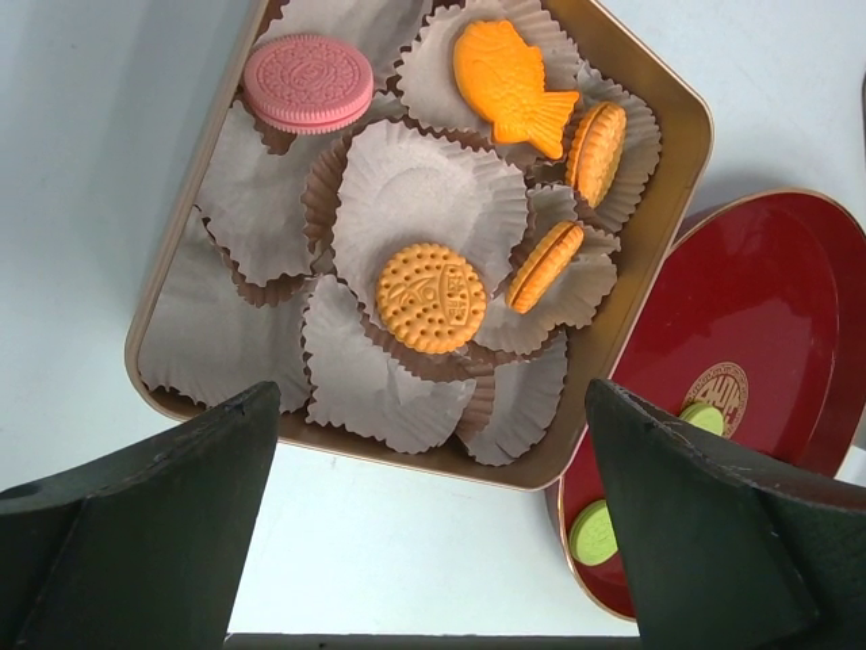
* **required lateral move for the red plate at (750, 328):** right
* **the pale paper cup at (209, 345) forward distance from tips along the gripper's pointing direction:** 0.043 m
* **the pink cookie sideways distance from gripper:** 0.042 m to the left
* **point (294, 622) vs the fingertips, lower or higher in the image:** lower
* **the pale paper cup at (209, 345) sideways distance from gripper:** 0.086 m to the left
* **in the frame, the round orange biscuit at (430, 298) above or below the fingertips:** above
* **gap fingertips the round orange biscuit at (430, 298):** 0.080 m
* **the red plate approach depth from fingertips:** 0.147 m
